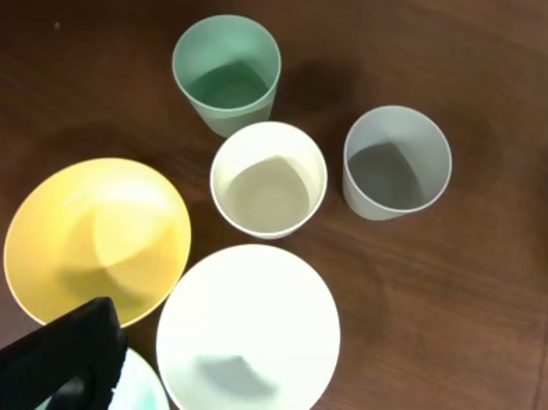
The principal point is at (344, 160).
Relative to the gripper's fingertips, what are the x, y and z of the cup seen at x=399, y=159? Camera axes x right, y down, z forward; units centimetres.
Answer:
[4.9, -3.4, 29.0]
